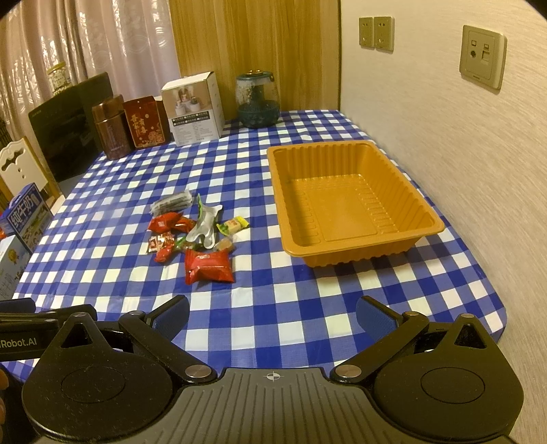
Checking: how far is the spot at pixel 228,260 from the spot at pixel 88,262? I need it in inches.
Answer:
approximately 11 inches
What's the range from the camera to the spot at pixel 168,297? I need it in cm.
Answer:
approximately 32 centimetres
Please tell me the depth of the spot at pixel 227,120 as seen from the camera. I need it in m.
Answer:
approximately 0.78 metres
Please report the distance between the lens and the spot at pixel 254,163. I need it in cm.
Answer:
approximately 56 centimetres
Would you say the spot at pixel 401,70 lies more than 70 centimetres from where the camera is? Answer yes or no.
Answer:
no
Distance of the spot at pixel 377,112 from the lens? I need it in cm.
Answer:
approximately 56 centimetres
